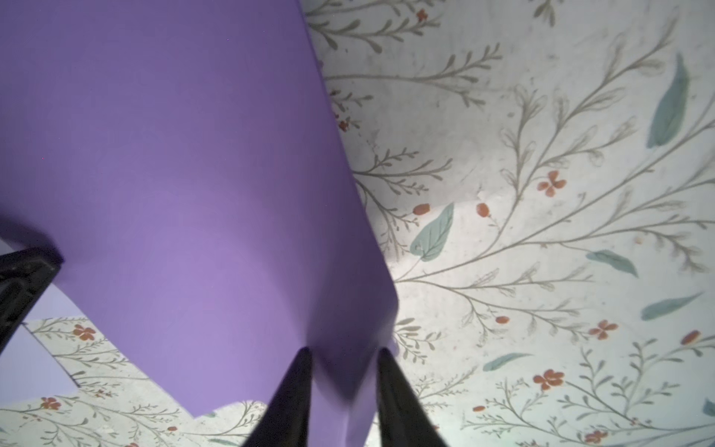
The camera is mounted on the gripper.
How much distance lies between the spot at (419, 270) and the spot at (102, 158), point to point?
[1] 9.0 cm
[2] 16.4 cm
2

Compute the depth of the spot at (626, 386) in camera coordinates.
[1] 9.4 cm
[2] 17.3 cm
2

What's the distance to the spot at (101, 100) from the camera position?
[1] 10.5 cm
[2] 20.1 cm
[3] 5.5 cm
1

What's the range from the camera to the spot at (636, 33)?
[1] 6.7 cm
[2] 10.2 cm
2

Give the depth of the spot at (102, 158) relative to the camera.
[1] 11.3 cm
[2] 53.7 cm
[3] 24.6 cm
[4] 5.2 cm
1

Can you tell how far the spot at (402, 187) is from the camera?
[1] 5.8 cm
[2] 27.7 cm
[3] 60.6 cm
[4] 12.6 cm
4

